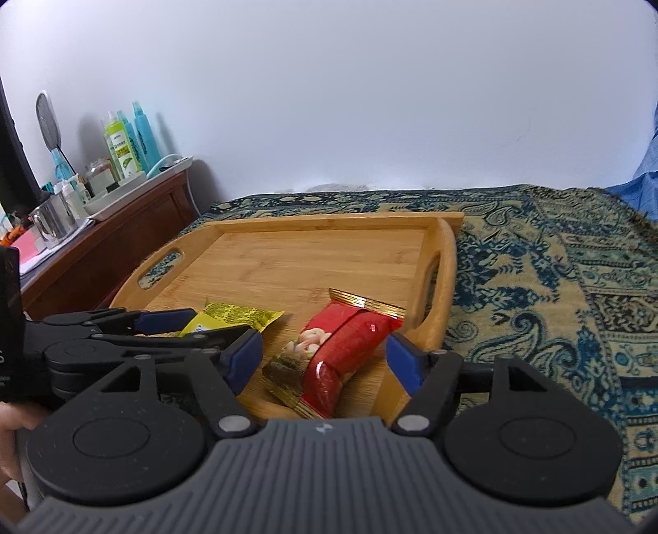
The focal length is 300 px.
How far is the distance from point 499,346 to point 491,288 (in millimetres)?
65

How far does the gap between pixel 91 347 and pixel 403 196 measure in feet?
1.455

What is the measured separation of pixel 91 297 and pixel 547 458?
0.623 m

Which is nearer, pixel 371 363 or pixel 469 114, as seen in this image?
pixel 371 363

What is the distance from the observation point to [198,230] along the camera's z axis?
1.428 feet

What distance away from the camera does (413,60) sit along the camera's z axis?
0.400 metres

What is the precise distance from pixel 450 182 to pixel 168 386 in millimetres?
529

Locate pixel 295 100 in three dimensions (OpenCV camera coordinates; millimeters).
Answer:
(-57, -303, 519)

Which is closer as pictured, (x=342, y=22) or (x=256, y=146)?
(x=342, y=22)

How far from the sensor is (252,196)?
25.35 inches

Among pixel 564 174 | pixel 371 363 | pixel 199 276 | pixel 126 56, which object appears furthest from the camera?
pixel 126 56

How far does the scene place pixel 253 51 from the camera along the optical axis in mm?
481

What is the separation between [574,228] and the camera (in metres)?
0.274

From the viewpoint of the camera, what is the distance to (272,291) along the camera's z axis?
0.300 m

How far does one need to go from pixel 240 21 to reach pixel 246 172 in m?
0.343

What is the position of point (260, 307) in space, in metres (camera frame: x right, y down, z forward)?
(-0.061, 0.043, 0.282)

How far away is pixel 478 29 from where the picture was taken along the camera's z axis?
32.5cm

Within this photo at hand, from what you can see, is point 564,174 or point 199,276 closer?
point 199,276

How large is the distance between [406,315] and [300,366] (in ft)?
0.299

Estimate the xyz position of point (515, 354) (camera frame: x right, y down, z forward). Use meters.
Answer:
(0.131, 0.064, 0.175)

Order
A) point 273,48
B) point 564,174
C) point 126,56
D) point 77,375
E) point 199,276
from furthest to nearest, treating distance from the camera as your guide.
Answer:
point 126,56
point 273,48
point 564,174
point 199,276
point 77,375

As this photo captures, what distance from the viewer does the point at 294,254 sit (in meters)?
0.347

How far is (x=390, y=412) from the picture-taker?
0.145 m
